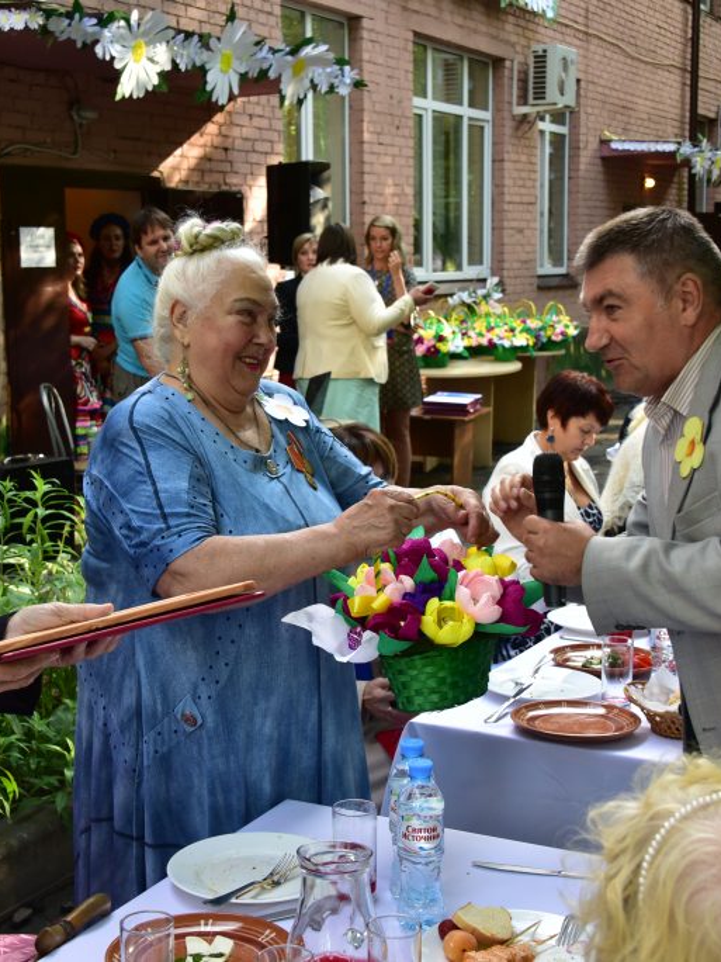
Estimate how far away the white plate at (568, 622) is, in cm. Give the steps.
Edge pixels: (548, 618), (590, 618)
Real span parallel to the image plane ≈ 14.2 cm
Span in the image = 590 - 548 = 42 px
Focal length ≈ 1220 px
Depth = focal length × real span / span in the image = 1220 × 14.2 / 42 = 412.5 cm
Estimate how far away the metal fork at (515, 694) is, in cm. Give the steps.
Edge pixels: (549, 657), (486, 723)
Real span parallel to the image plane ≈ 25.9 cm
Span in the image = √((549 - 486)² + (723 - 657)²) = 91 px
Depth = focal length × real span / span in the image = 1220 × 25.9 / 91 = 347.2 cm
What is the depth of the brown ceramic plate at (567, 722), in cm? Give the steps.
Edge pixels: (509, 717), (641, 723)
Real span parallel to the image plane ≈ 34.5 cm
Span in the image = √((641 - 509)² + (723 - 717)²) = 132 px
Depth = focal length × real span / span in the image = 1220 × 34.5 / 132 = 318.9 cm
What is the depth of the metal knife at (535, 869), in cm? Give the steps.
Edge pixels: (472, 864), (585, 876)
Real span parallel to the image plane ≈ 21.3 cm
Span in the image = √((585 - 472)² + (876 - 864)²) = 114 px
Depth = focal length × real span / span in the image = 1220 × 21.3 / 114 = 227.9 cm
